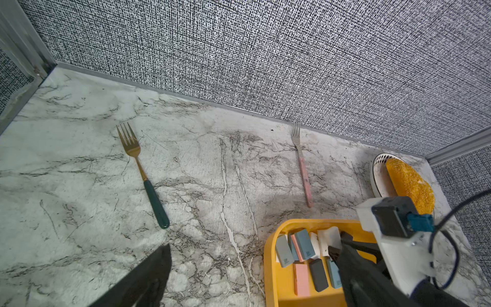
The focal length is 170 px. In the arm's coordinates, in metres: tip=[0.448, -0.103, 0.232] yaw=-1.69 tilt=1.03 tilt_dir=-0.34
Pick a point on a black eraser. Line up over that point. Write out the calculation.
Black eraser: at (317, 272)
Going straight down, the gripper lands at: (204, 258)
Offset right in the picture ≈ 0.200 m
Offset up in the picture ≈ -0.018 m
Picture right, in the arm's axes = (cos(yaw), sin(yaw)) = (cos(-1.69), sin(-1.69)) = (-0.119, -0.993)
Picture up, in the arm's axes = (-sin(yaw), cos(yaw)) = (0.993, -0.119)
Move = offset right × picture right + offset up × picture up = 0.200 × (-0.119, -0.993) + (-0.018) × (0.993, -0.119) = (-0.042, -0.196) m
Goal = tip + move = (0.448, -0.103) + (-0.042, -0.196) = (0.406, -0.299) m
Length of the move = √((-0.042)² + (-0.196)²) = 0.200 m
Lined up to begin with (within 0.02 m)? 0.200 ≥ 0.02, so no
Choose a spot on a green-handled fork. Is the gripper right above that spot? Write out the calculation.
Green-handled fork: at (128, 139)
Going straight down, the gripper lands at: (204, 258)
Offset right in the picture ≈ -0.158 m
Offset up in the picture ≈ 0.177 m
Picture right, in the arm's axes = (cos(yaw), sin(yaw)) = (cos(-1.69), sin(-1.69)) = (-0.119, -0.993)
Picture up, in the arm's axes = (-sin(yaw), cos(yaw)) = (0.993, -0.119)
Move = offset right × picture right + offset up × picture up = -0.158 × (-0.119, -0.993) + 0.177 × (0.993, -0.119) = (0.195, 0.136) m
Goal = tip + move = (0.448, -0.103) + (0.195, 0.136) = (0.643, 0.033) m
Length of the move = √(0.195² + 0.136²) = 0.238 m
Lined up (within 0.02 m)? 0.238 ≥ 0.02, so no
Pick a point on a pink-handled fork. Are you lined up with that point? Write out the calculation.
Pink-handled fork: at (295, 132)
Going straight down, the gripper lands at: (204, 258)
Offset right in the picture ≈ 0.203 m
Offset up in the picture ≈ 0.276 m
Picture right, in the arm's axes = (cos(yaw), sin(yaw)) = (cos(-1.69), sin(-1.69)) = (-0.119, -0.993)
Picture up, in the arm's axes = (-sin(yaw), cos(yaw)) = (0.993, -0.119)
Move = offset right × picture right + offset up × picture up = 0.203 × (-0.119, -0.993) + 0.276 × (0.993, -0.119) = (0.250, -0.234) m
Goal = tip + move = (0.448, -0.103) + (0.250, -0.234) = (0.698, -0.337) m
Length of the move = √(0.250² + (-0.234)²) = 0.342 m
Lined up (within 0.02 m)? 0.342 ≥ 0.02, so no
